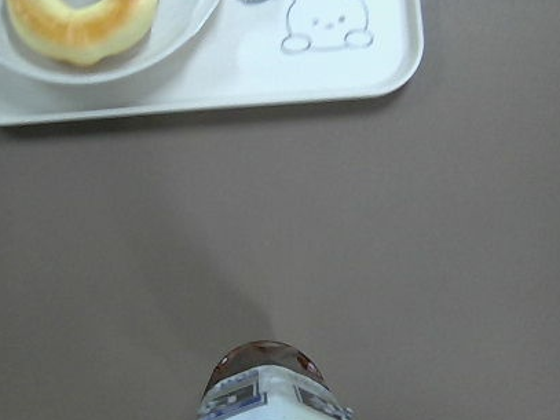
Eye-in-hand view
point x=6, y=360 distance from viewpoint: 38.1 cm.
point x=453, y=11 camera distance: 41.9 cm.
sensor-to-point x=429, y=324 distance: 39.5 cm.
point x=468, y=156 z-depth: 40.8 cm.
